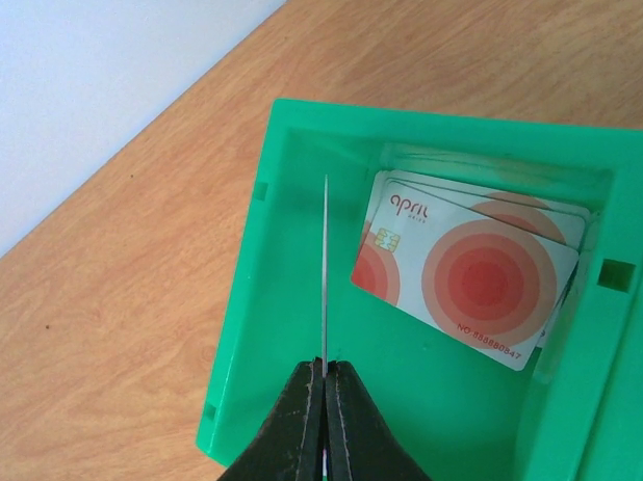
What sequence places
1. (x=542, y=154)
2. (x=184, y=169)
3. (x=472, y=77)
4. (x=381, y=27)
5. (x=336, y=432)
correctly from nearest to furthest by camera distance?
(x=336, y=432), (x=542, y=154), (x=472, y=77), (x=381, y=27), (x=184, y=169)

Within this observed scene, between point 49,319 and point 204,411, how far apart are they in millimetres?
285

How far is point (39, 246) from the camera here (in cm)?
38.1

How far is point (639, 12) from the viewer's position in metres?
0.160

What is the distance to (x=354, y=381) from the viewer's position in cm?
8.0

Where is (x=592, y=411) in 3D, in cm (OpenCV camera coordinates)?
(6.5, 4.1, 9.7)

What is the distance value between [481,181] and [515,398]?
9.3cm

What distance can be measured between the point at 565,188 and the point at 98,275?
1.087ft

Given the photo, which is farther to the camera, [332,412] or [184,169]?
[184,169]

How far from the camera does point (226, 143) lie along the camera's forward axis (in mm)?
267

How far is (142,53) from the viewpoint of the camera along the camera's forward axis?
0.820 feet

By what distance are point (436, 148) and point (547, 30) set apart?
0.350ft

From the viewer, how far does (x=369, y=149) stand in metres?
0.155

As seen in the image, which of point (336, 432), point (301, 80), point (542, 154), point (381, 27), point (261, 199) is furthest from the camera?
point (301, 80)

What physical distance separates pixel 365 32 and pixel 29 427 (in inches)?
17.25

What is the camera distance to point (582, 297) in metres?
0.101

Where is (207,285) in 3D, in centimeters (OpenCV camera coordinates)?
(-7.5, 2.9, 27.0)

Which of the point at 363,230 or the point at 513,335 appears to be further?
the point at 363,230

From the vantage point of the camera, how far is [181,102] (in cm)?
29.1

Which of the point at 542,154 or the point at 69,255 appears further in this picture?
the point at 69,255

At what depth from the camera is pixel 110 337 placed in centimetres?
32.0

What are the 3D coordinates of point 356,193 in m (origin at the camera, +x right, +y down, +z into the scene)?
(0.017, -0.023, 0.199)
